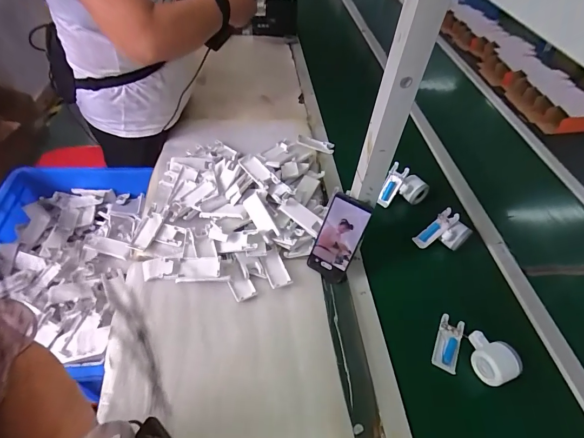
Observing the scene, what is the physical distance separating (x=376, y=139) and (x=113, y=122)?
71.5cm

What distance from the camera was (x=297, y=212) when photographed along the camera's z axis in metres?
0.68

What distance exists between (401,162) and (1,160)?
1650 millimetres

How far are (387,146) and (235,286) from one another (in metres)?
0.36

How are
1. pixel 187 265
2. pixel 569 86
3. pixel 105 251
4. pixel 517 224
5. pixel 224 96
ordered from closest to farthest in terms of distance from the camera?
1. pixel 187 265
2. pixel 105 251
3. pixel 224 96
4. pixel 569 86
5. pixel 517 224

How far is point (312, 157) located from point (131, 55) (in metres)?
0.47

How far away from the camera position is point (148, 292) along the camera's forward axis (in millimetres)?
618

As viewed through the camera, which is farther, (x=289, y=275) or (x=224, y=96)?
(x=224, y=96)

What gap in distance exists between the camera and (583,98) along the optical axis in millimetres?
1295

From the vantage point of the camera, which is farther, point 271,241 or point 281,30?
point 281,30

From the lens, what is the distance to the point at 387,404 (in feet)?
1.76

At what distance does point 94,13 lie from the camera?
2.340ft

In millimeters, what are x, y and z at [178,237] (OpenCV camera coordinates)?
(-221, 35, 673)

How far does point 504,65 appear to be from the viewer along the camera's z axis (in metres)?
1.36

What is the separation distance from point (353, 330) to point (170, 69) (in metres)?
0.66

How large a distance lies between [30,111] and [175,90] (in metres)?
1.11

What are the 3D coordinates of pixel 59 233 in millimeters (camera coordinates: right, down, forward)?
(-542, 34, 813)

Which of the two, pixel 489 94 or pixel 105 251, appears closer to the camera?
pixel 105 251

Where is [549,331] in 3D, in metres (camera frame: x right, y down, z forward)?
(0.500, 0.217, 0.652)

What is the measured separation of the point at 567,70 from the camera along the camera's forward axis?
4.203ft

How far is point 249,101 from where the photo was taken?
108.5 cm

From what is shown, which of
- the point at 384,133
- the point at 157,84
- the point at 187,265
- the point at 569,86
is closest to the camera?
the point at 384,133

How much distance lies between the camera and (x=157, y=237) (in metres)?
0.69
